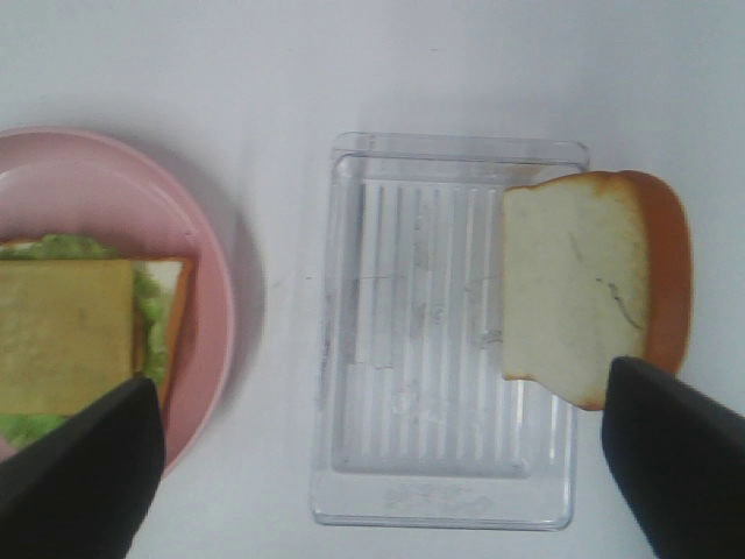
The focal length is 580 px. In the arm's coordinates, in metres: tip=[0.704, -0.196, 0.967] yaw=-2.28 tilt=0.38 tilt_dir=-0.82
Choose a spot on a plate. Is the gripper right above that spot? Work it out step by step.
Plate: at (68, 181)
Going straight down, the gripper lands at: (347, 316)
Gap right in the image ≈ -0.159 m
Gap up in the image ≈ 0.077 m
Image right, in the arm's axes = (cos(yaw), sin(yaw)) = (cos(-2.28), sin(-2.28)) = (-0.651, -0.759)
Image up, in the arm's axes = (-sin(yaw), cos(yaw)) = (0.759, -0.651)
Move = gap right × image right + gap up × image up = -0.159 × (-0.651, -0.759) + 0.077 × (0.759, -0.651) = (0.162, 0.071) m
Target = tip + move = (0.704, -0.196) + (0.162, 0.071) = (0.866, -0.125) m
Length of the move = √(0.162² + 0.071²) = 0.177 m
Lined up (within 0.02 m)? 0.177 ≥ 0.02, so no
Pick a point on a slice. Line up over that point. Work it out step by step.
Slice: at (598, 245)
Going straight down, the gripper lands at: (347, 316)
Gap right in the image ≈ 0.102 m
Gap up in the image ≈ 0.040 m
Image right, in the arm's axes = (cos(yaw), sin(yaw)) = (cos(-2.28), sin(-2.28)) = (-0.651, -0.759)
Image up, in the arm's axes = (-sin(yaw), cos(yaw)) = (0.759, -0.651)
Move = gap right × image right + gap up × image up = 0.102 × (-0.651, -0.759) + 0.040 × (0.759, -0.651) = (-0.036, -0.103) m
Target = tip + move = (0.704, -0.196) + (-0.036, -0.103) = (0.668, -0.299) m
Length of the move = √((-0.036)² + (-0.103)²) = 0.109 m
Lined up already (within 0.02 m)? 0.109 ≥ 0.02, so no
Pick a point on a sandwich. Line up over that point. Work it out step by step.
Sandwich: at (91, 317)
Going straight down, the gripper lands at: (347, 316)
Gap right in the image ≈ -0.136 m
Gap up in the image ≈ 0.002 m
Image right, in the arm's axes = (cos(yaw), sin(yaw)) = (cos(-2.28), sin(-2.28)) = (-0.651, -0.759)
Image up, in the arm's axes = (-sin(yaw), cos(yaw)) = (0.759, -0.651)
Move = gap right × image right + gap up × image up = -0.136 × (-0.651, -0.759) + 0.002 × (0.759, -0.651) = (0.090, 0.102) m
Target = tip + move = (0.704, -0.196) + (0.090, 0.102) = (0.794, -0.094) m
Length of the move = √(0.090² + 0.102²) = 0.136 m
Lined up already (within 0.02 m)? 0.136 ≥ 0.02, so no
